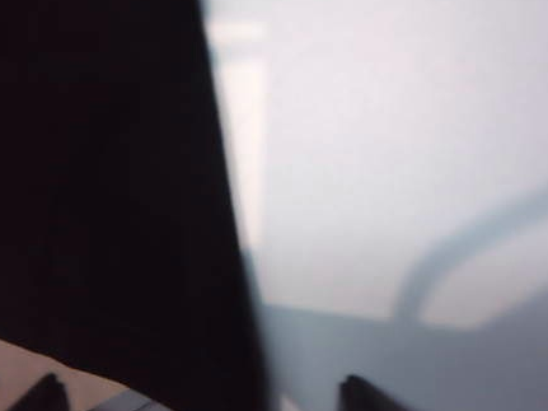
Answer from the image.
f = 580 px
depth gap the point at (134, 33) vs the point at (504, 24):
0.04 m
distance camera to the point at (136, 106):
0.12 m
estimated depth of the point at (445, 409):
0.11 m
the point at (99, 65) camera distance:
0.12 m
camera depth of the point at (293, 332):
0.12 m
